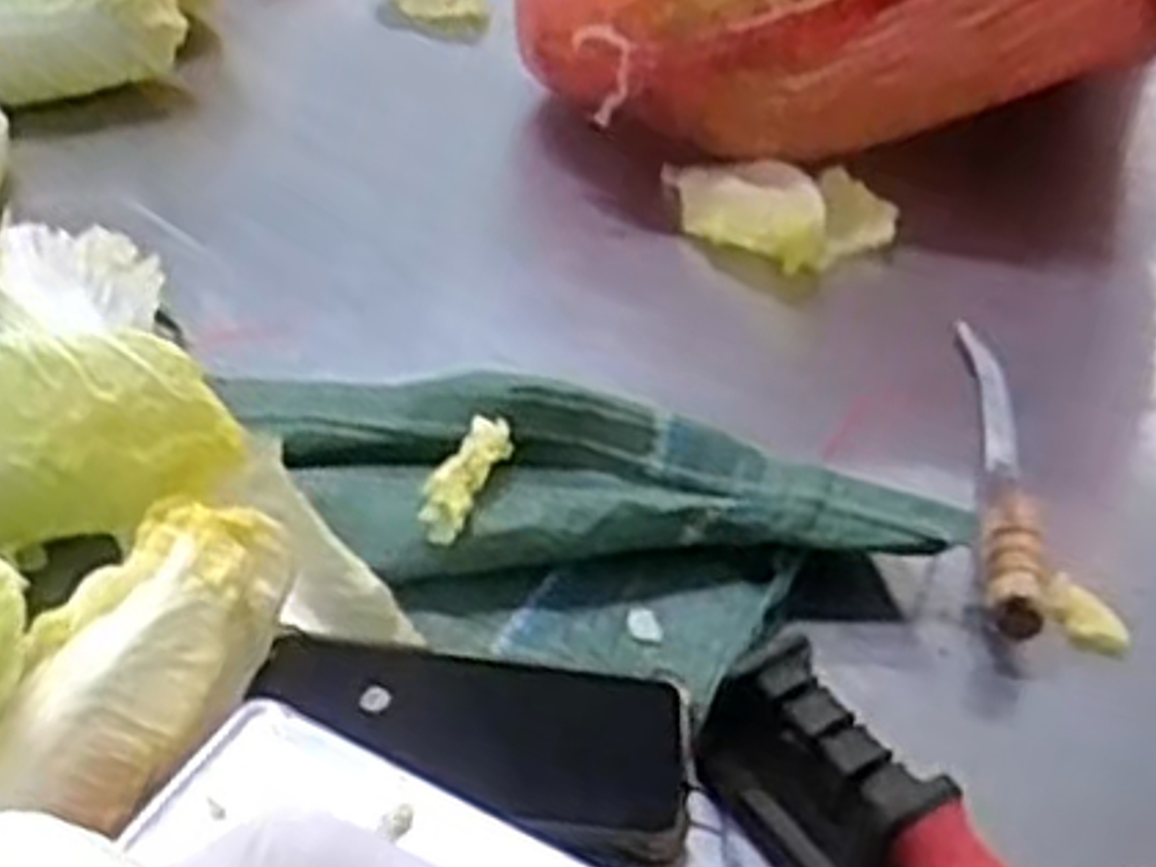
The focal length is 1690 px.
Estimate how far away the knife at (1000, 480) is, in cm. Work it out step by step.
Opposite edges: (981, 339), (1008, 642)
Physical size across the view ~ 13.2 cm
Apparent size = sqrt((1008 - 981)**2 + (642 - 339)**2) = 304 px
Distance from the camera = focal length * physical size / apparent size = 1690 * 13.2 / 304 = 73.4 cm
